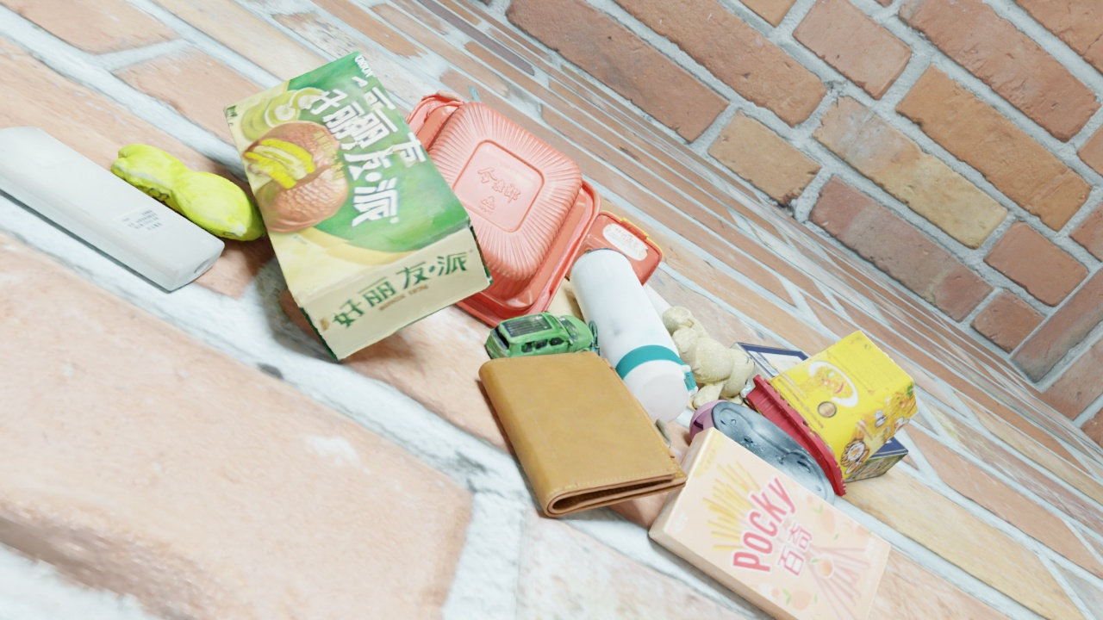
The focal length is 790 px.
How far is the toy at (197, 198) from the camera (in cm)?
52.2
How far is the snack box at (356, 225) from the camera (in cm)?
54.7
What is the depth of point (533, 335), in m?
0.610
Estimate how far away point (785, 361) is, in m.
0.880
